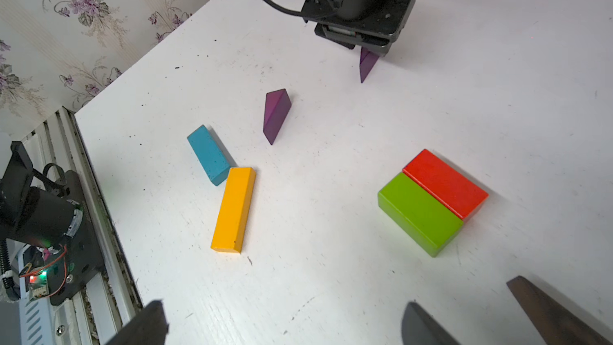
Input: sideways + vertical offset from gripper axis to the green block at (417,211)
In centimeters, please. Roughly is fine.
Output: 11 cm to the right, 5 cm down
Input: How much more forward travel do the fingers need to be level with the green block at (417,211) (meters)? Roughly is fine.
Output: about 0.12 m
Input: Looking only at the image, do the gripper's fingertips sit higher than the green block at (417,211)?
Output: no
